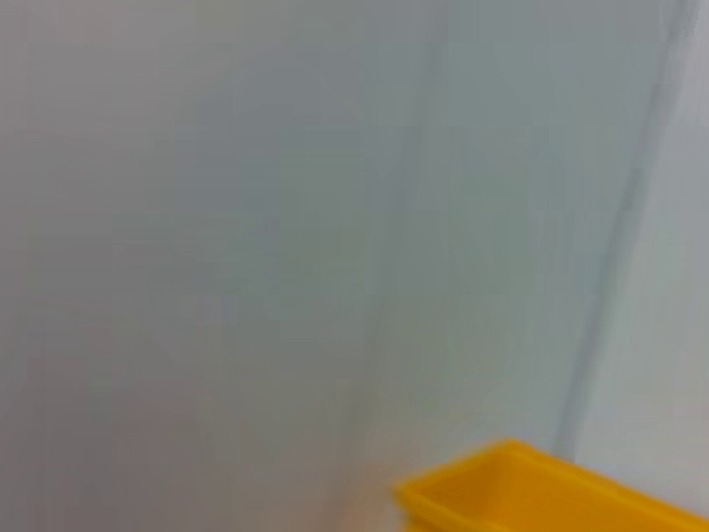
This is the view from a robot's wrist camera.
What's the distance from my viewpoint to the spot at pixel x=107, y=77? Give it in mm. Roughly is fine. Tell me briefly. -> Close to 361 mm.
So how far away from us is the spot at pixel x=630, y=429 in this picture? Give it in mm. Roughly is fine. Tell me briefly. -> Maybe 820 mm.
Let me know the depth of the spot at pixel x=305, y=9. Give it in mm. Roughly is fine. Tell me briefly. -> Somewhere near 431 mm.
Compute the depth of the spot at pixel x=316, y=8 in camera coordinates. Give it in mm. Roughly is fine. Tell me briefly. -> Depth: 436 mm.
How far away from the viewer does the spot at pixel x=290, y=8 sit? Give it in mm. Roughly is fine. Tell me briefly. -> Around 423 mm.
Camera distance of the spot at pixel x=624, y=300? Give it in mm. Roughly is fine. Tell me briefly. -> Depth: 811 mm.
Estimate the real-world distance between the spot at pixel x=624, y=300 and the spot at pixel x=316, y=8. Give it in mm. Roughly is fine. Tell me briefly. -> Somewhere around 506 mm.
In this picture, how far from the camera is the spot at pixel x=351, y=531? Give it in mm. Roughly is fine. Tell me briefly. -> Looks like 617 mm.
